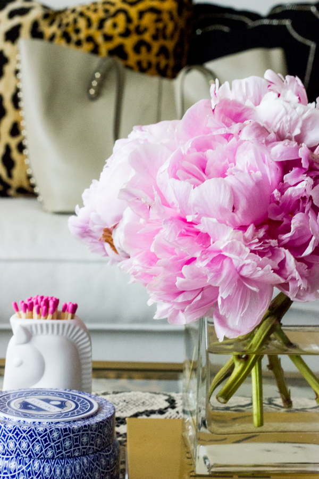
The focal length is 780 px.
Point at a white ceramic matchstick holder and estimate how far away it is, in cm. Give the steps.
Location: (49, 354)
Opposite edges: (6, 354), (91, 355)
Span in pixels = √((91 - 6)² + (355 - 354)²) = 85 px
Actual span ≈ 7.1 cm
Distance = focal length · actual span / span in pixels = 780 · 7.1 / 85 = 65.2 cm
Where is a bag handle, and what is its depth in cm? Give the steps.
Location: (100, 84)
Opposite edges: (104, 58), (117, 138)
Span in pixels = √((117 - 104)² + (138 - 58)²) = 81 px
Actual span ≈ 13.6 cm
Distance = focal length · actual span / span in pixels = 780 · 13.6 / 81 = 131.0 cm
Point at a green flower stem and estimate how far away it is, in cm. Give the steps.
Location: (254, 347)
Opposite edges: (221, 402), (286, 296)
Span in pixels = √((286 - 221)² + (402 - 296)²) = 124 px
Actual span ≈ 9.0 cm
Distance = focal length · actual span / span in pixels = 780 · 9.0 / 124 = 56.6 cm
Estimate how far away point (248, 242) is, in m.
0.485
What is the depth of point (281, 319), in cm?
55.9
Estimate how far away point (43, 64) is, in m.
1.278
